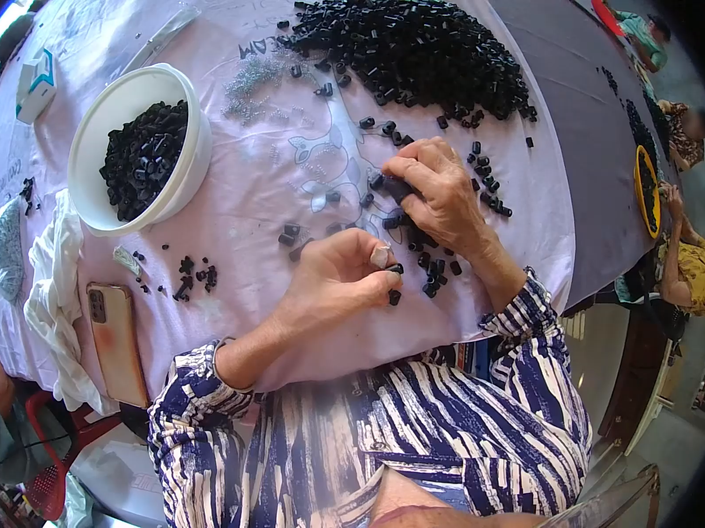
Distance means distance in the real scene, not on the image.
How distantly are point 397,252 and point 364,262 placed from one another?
1.89 inches

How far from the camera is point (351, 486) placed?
16.0 cm

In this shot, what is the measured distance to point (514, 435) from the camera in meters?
0.18

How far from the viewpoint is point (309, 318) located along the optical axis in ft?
0.68

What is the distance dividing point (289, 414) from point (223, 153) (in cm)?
29.2

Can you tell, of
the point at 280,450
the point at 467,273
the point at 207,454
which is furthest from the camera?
the point at 467,273

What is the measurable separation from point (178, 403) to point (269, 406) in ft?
0.43

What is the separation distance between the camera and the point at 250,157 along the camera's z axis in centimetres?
24.3

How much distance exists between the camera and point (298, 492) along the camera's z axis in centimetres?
16.5

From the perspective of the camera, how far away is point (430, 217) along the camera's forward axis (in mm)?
242

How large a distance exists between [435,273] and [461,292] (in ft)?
0.15

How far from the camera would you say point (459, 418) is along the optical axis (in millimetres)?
222

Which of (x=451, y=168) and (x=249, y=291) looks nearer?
(x=451, y=168)

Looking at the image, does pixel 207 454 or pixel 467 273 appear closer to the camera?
pixel 207 454

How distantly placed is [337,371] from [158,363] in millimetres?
214

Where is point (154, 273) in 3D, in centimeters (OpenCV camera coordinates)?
(-21.4, 0.9, 23.8)

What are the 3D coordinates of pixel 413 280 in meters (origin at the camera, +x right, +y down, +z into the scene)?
(0.065, 0.017, 0.283)

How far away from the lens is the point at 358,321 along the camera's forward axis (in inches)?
11.25

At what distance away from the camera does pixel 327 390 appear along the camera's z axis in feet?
0.96

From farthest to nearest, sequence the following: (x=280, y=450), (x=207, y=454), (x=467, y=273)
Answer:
(x=467, y=273), (x=280, y=450), (x=207, y=454)

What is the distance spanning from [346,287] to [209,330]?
0.527 ft

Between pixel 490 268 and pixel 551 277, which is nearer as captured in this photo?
pixel 490 268

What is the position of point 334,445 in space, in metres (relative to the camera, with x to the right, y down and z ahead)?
(-0.013, 0.168, 0.210)
